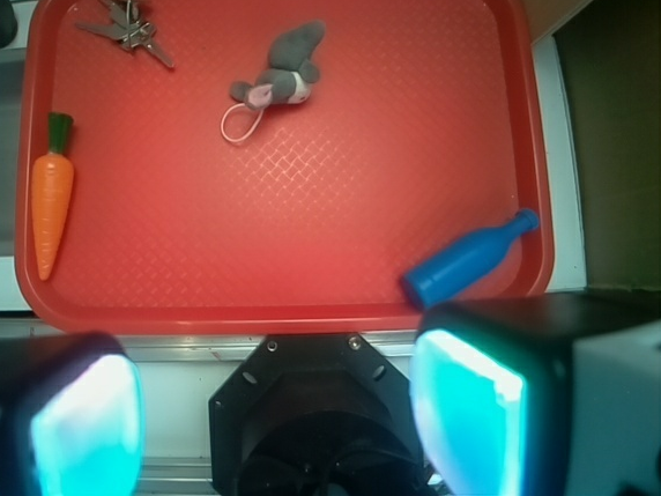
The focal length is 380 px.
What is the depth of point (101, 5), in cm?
31.6
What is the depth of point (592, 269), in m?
0.315
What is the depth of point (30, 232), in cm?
29.1
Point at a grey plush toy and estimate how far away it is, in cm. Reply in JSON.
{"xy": [287, 68], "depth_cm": 29.6}
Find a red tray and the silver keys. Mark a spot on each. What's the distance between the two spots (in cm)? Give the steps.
Red tray: pixel (275, 317), depth ~ 28.6 cm
Silver keys: pixel (126, 28), depth ~ 31.2 cm
Gap across the image ~ 26.6 cm
Depth gap = 31.2 - 28.6 = 2.6 cm
Distance = sqrt(gap across the image**2 + depth gap**2) = sqrt(26.6**2 + 2.6**2) = 26.7 cm
